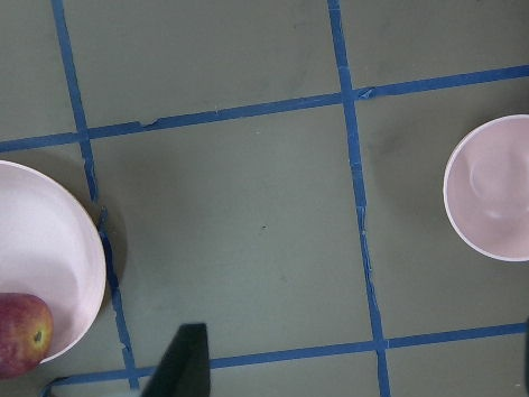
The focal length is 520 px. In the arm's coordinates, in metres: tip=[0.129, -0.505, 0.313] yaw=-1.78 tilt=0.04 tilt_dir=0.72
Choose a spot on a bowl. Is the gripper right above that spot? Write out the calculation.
Bowl: at (518, 188)
Spot straight below the gripper: (351, 181)
Error right in the image ≈ 0.146 m
Error up in the image ≈ -0.009 m
Image right, in the arm's axes = (cos(yaw), sin(yaw)) = (cos(-1.78), sin(-1.78)) = (-0.208, -0.978)
Image up, in the arm's axes = (-sin(yaw), cos(yaw)) = (0.978, -0.208)
Move = error right · image right + error up · image up = 0.146 · (-0.208, -0.978) + (-0.009) · (0.978, -0.208) = (-0.039, -0.141) m
Target = tip + move = (0.129, -0.505) + (-0.039, -0.141) = (0.090, -0.646) m
Length of the move = √((-0.039)² + (-0.141)²) = 0.146 m
Lined up (within 0.02 m)? 0.146 ≥ 0.02, so no
